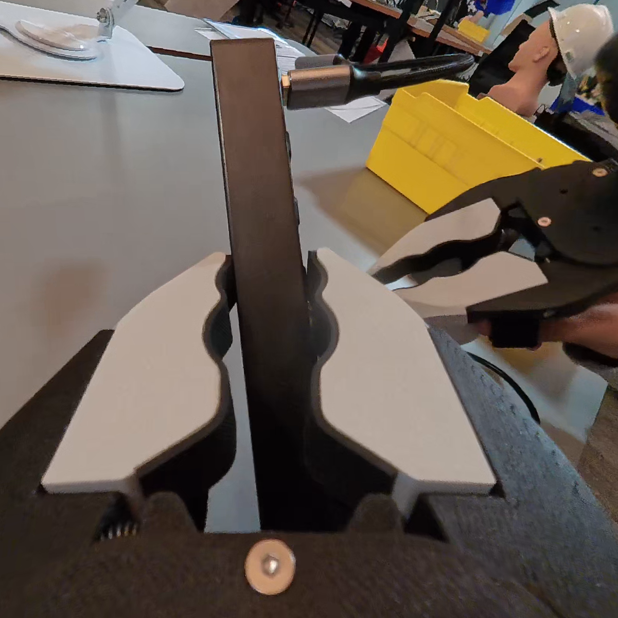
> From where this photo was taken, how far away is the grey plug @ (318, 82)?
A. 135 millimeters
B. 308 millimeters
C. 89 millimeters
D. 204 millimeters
A
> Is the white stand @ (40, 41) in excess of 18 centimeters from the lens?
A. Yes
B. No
A
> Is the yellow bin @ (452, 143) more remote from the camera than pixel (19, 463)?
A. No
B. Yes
B
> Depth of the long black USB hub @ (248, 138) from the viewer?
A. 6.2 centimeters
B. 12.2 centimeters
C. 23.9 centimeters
B
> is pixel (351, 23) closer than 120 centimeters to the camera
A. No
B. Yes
A
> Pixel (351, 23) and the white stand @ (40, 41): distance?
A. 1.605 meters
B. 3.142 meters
B
